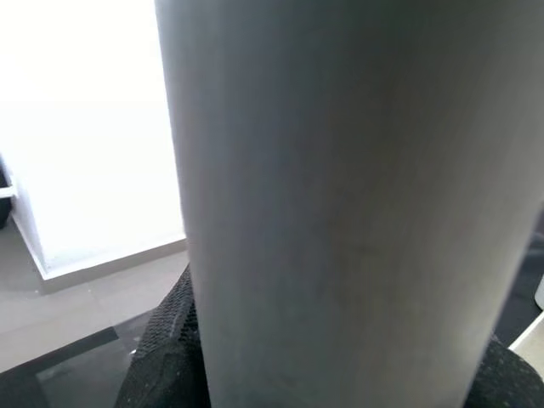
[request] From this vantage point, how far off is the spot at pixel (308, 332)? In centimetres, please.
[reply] 5.4 cm
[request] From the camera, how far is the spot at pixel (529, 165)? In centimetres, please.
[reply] 4.5 cm
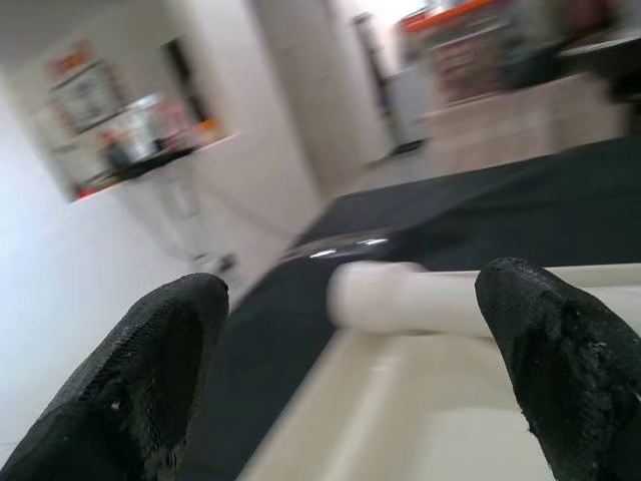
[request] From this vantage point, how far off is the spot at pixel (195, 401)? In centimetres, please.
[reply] 8.0 cm
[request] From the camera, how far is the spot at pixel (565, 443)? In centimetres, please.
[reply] 7.0 cm
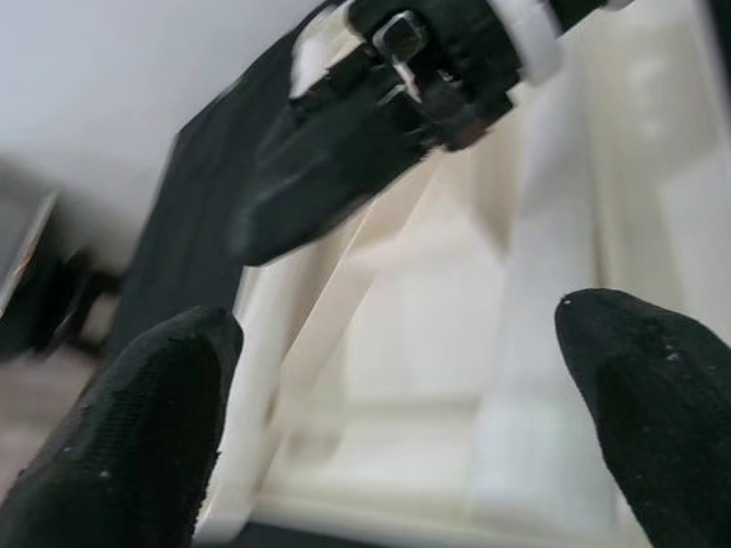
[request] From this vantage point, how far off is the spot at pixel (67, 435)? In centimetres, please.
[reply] 6.2 cm
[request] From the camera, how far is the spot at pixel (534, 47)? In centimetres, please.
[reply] 14.1 cm
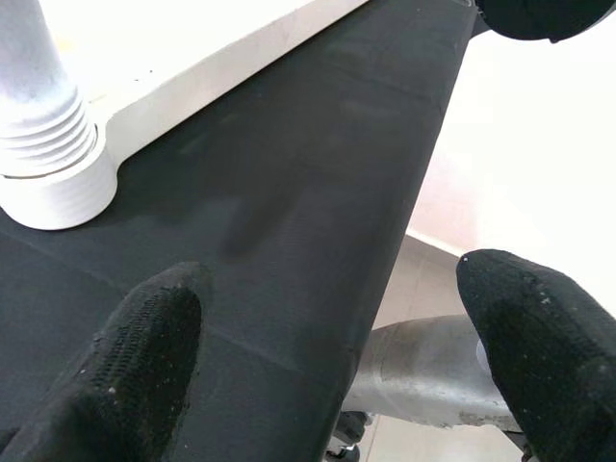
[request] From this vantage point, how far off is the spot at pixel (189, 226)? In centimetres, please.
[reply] 21.7 cm
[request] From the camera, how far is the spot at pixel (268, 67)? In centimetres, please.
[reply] 31.7 cm
